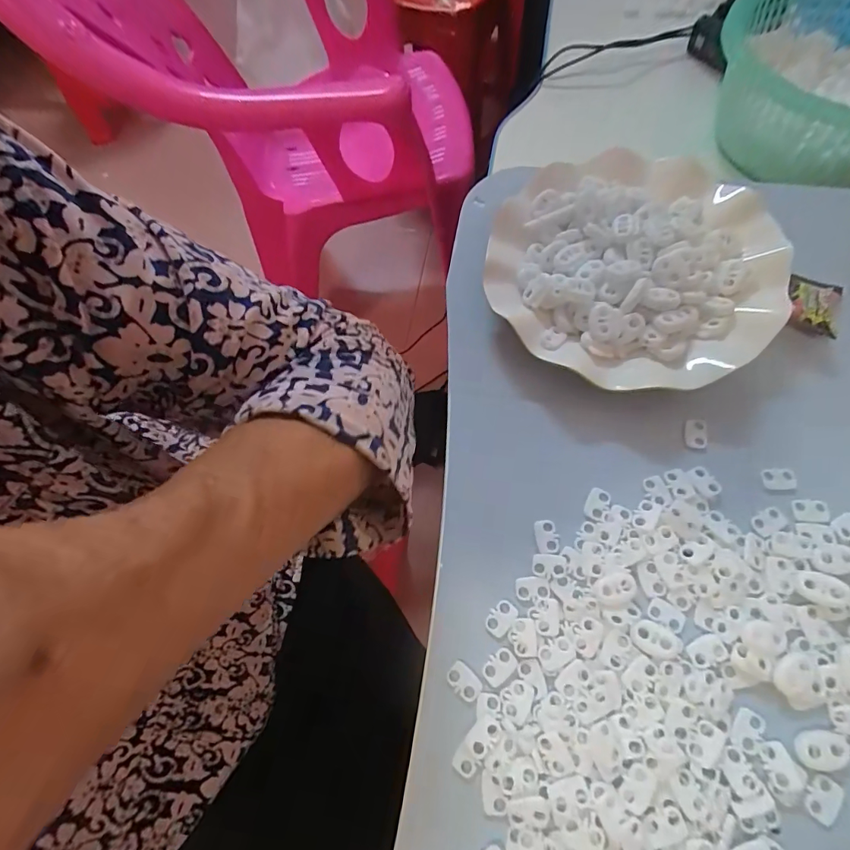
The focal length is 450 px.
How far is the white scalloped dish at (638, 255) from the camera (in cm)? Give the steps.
Edge pixels: (482, 274), (791, 272)
Physical size ≈ 20.4 cm
Apparent size = sqrt((791 - 482)^2 + (274 - 272)^2) = 309 px
Distance = focal length * physical size / apparent size = 450 * 20.4 / 309 = 29.7 cm
